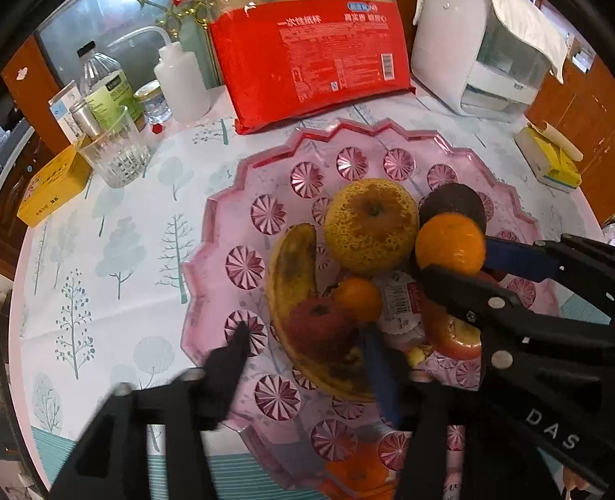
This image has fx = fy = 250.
What's the length of the vector from the lychee at [321, 328] to the pale cloth at [114, 249]? -> 24.4 cm
What distance is there between point [476, 353] and point [309, 344]? -> 11.2 cm
How far does the lychee at [321, 328] lie from the point of view of this shot? -> 12.5 cm
Please compute the straight-line distance between point [319, 242] and point [272, 223]. -> 3.7 cm
What's the z-distance of the pale cloth at [114, 249] from the camera? -> 21.6 cm
Find the depth of point [148, 382]. -> 16.0 cm
Say the depth of point [372, 443]. -> 11.2 cm
So how far away from us is point [476, 353] in this picture? -> 12.7 cm
